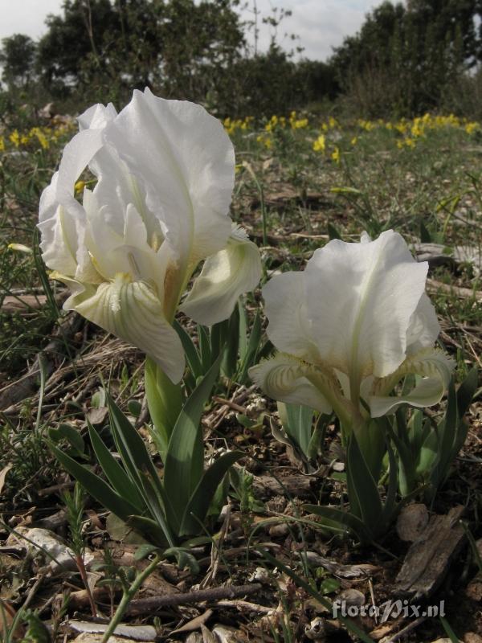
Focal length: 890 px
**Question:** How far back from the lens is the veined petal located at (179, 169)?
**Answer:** Around 21.2 cm.

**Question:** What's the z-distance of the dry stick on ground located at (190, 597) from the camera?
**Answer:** Around 21.7 cm.

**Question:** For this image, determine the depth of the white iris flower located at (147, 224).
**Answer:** Around 21.8 cm.

